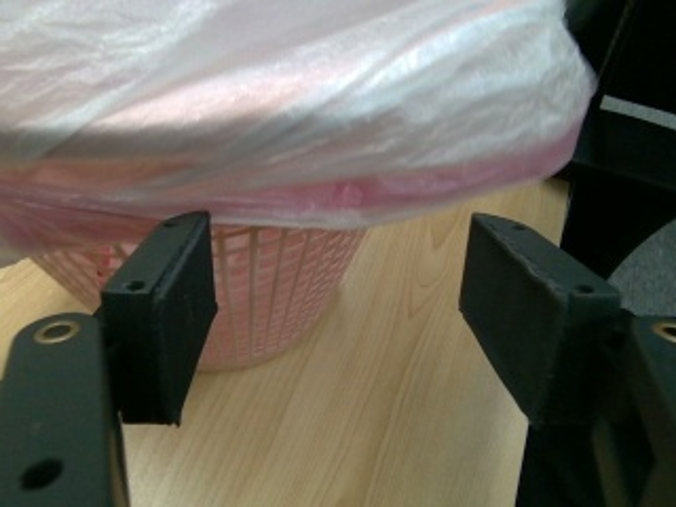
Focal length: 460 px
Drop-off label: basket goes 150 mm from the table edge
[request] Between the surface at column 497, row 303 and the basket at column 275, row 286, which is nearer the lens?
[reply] surface at column 497, row 303
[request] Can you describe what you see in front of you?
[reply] A pink plastic basket with slatted sides stands on a light wood-grain surface, with a thin whitish plastic bag draped over its rim. Two dark gripper fingers reach in from the left and right, and there are dark objects along the right edge.
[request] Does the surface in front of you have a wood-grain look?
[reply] Yes, the surface has a light wood-grain pattern.
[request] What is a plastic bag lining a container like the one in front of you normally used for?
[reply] It is normally used to hold rubbish and keep the container clean.
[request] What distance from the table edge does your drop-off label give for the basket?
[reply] The label gives 150 mm from the table edge.
